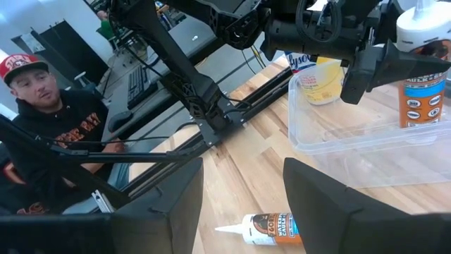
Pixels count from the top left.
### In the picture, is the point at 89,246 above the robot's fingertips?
No

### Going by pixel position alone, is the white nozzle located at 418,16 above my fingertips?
Yes

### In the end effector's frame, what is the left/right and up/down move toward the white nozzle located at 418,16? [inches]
Right by 8.1 in; up by 3.3 in

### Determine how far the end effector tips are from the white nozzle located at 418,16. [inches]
Around 11.3 in

